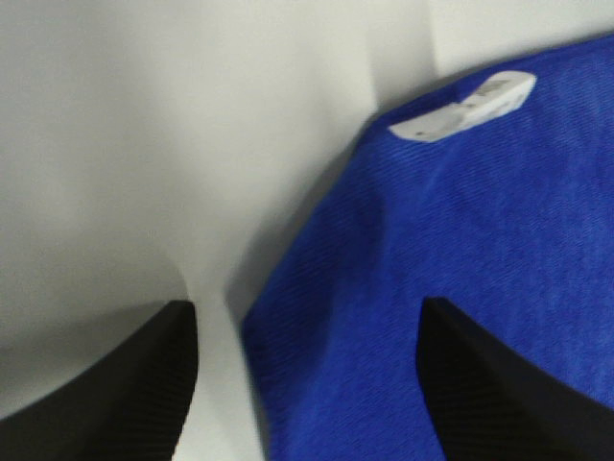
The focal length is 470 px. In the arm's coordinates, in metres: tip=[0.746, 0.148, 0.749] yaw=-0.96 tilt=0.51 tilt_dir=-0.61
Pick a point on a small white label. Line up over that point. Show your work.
Small white label: pixel (506, 90)
Spot straight below the gripper: (299, 329)
Error right in the picture ≈ 0.050 m
Error up in the picture ≈ 0.061 m
Picture right, in the arm's axes = (cos(yaw), sin(yaw)) = (cos(-0.96), sin(-0.96)) = (0.574, -0.819)
Picture up, in the arm's axes = (-sin(yaw), cos(yaw)) = (0.819, 0.574)
Move = error right * picture right + error up * picture up = 0.050 * (0.574, -0.819) + 0.061 * (0.819, 0.574) = (0.079, -0.006) m
Goal = tip + move = (0.746, 0.148) + (0.079, -0.006) = (0.825, 0.142) m
Distance to move = sqrt(0.079^2 + (-0.006)^2) = 0.079 m
Already lined up (within 0.02 m)? 0.079 >= 0.02, so no
